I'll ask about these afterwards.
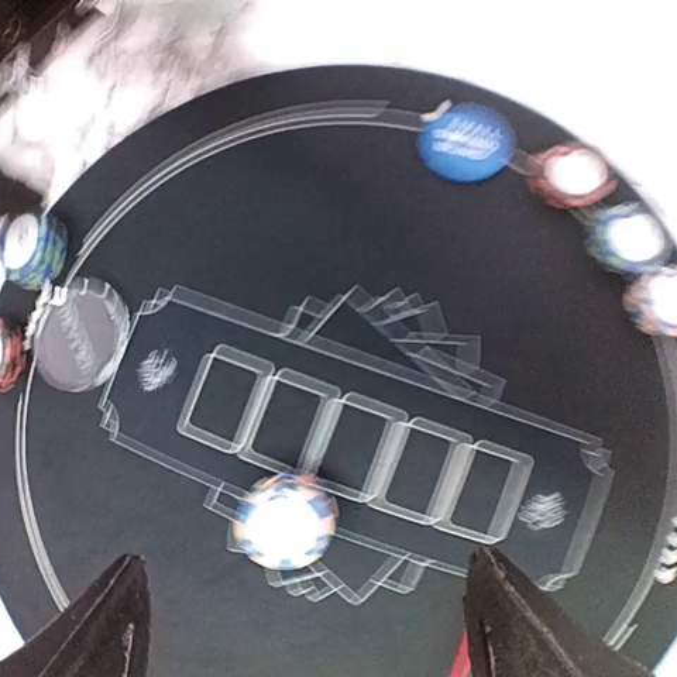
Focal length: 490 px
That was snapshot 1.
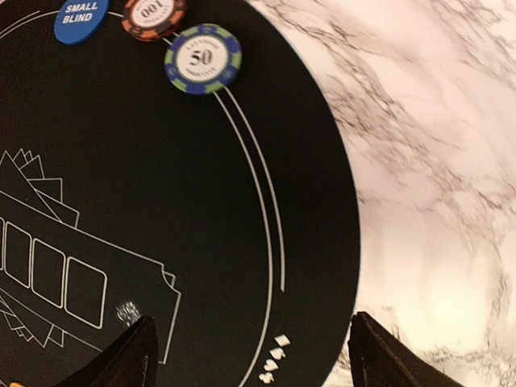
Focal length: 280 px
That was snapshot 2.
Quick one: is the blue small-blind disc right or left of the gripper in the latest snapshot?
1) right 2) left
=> 2
